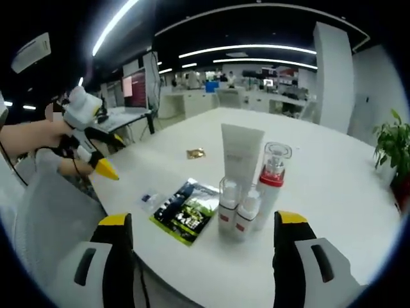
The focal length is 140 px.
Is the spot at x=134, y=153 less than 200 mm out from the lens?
Nope

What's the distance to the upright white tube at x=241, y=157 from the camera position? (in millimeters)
185

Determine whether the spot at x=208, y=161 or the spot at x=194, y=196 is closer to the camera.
spot at x=194, y=196

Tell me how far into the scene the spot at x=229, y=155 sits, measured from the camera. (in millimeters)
196

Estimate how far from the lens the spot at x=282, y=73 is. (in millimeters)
3538

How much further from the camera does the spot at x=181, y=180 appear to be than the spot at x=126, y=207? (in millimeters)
84

